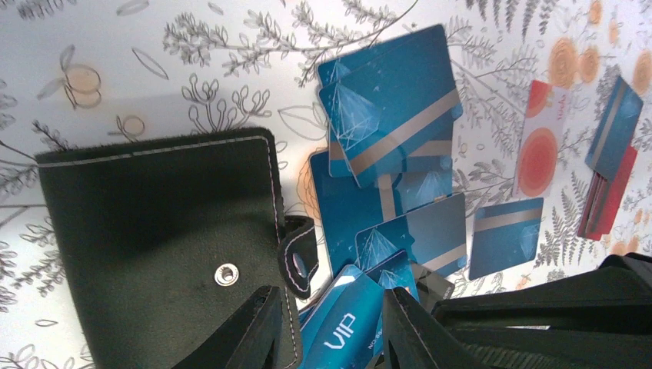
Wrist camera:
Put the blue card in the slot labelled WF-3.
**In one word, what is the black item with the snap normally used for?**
Storage

**Give me the depth of the credit cards at column 391, row 115. Report lengths in inches. No need to be exact.**
7

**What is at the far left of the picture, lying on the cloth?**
A black case with a snap

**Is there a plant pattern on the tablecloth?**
Yes, the tablecloth has a plant pattern.

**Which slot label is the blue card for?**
WF-3

**depth from camera for the spot at pixel column 279, row 270
Report lengths in inches. No need to be exact.**
5

